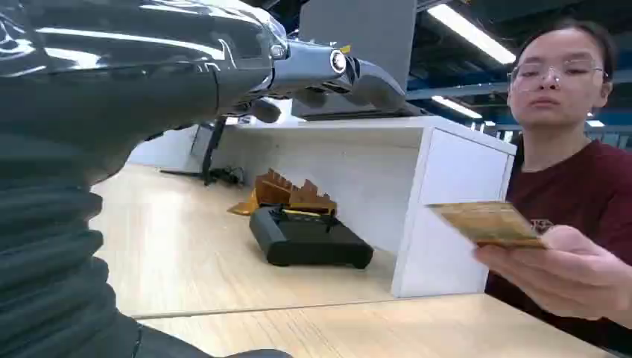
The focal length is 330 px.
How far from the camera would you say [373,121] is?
0.540 m

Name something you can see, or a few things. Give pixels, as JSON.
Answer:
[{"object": "gold-toned card", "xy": [488, 222]}]

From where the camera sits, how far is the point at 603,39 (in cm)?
56.1

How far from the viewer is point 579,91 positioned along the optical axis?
22.13 inches

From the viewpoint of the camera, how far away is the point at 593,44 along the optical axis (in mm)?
556
